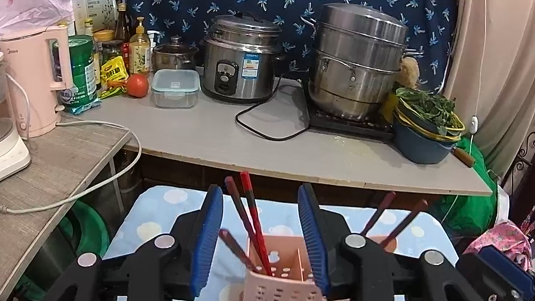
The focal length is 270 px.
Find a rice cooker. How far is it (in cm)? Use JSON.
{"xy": [241, 60], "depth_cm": 78.4}
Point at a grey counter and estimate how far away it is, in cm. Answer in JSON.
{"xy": [215, 126], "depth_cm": 72.0}
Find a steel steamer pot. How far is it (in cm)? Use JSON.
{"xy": [359, 65], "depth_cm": 67.7}
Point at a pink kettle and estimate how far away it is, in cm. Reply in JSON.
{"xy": [36, 82], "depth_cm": 44.5}
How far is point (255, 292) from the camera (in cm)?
25.2
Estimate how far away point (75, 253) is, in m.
0.521
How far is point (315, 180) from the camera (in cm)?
58.4
